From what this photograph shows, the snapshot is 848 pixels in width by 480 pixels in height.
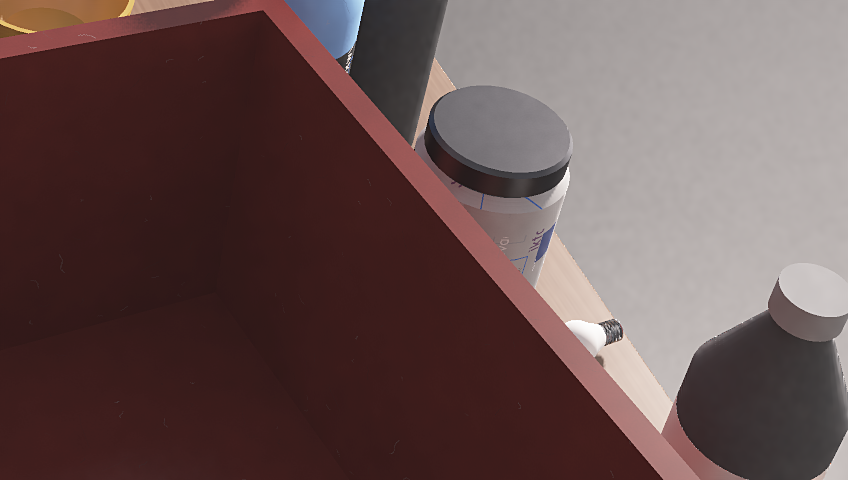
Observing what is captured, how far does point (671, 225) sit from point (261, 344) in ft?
5.06

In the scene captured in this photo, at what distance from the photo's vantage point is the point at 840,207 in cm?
245.7

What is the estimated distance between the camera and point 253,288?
2.821ft

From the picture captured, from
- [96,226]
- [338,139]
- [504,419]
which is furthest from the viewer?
[96,226]

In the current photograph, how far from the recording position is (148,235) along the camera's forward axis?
0.84 metres

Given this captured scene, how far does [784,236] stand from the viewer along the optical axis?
2.38 m

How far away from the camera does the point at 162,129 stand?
80.3cm

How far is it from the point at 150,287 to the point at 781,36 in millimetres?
2027

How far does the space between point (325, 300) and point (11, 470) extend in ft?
0.50

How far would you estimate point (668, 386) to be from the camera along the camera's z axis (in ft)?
6.98

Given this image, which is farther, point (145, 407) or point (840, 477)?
point (840, 477)

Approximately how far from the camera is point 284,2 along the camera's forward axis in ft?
2.62

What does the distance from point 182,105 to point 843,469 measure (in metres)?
1.44

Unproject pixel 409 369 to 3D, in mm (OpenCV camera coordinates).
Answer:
(-6, 53, 754)

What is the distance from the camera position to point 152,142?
2.642ft

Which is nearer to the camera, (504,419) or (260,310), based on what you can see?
(504,419)

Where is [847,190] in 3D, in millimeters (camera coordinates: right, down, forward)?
(573, -67, 2490)

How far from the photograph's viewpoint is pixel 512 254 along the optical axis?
33.32 inches

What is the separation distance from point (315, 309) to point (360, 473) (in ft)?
0.25

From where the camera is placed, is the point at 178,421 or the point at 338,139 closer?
the point at 338,139

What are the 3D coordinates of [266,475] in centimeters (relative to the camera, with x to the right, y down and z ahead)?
(-7.0, 10.4, 81.4)

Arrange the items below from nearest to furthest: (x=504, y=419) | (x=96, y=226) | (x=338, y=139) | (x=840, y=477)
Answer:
(x=504, y=419) → (x=338, y=139) → (x=96, y=226) → (x=840, y=477)

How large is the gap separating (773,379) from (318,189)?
0.21 meters
